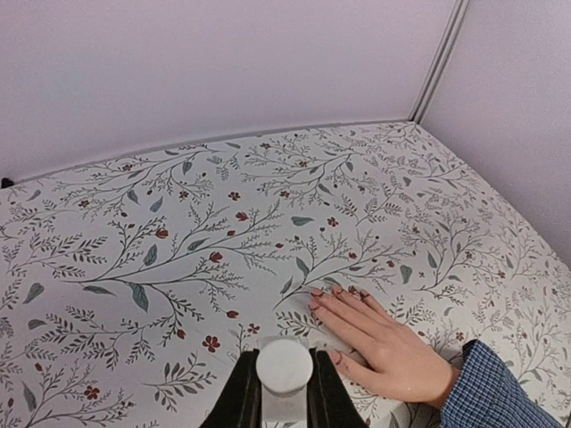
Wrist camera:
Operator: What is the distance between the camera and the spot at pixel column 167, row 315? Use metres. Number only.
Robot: 0.279
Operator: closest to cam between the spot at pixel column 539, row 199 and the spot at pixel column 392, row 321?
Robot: spot at pixel column 392, row 321
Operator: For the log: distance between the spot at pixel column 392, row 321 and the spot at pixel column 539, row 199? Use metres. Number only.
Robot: 0.591
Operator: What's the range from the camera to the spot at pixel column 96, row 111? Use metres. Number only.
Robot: 0.389
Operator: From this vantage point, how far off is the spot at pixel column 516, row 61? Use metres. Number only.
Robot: 0.525
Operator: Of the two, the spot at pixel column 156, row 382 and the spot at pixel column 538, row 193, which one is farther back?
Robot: spot at pixel column 538, row 193
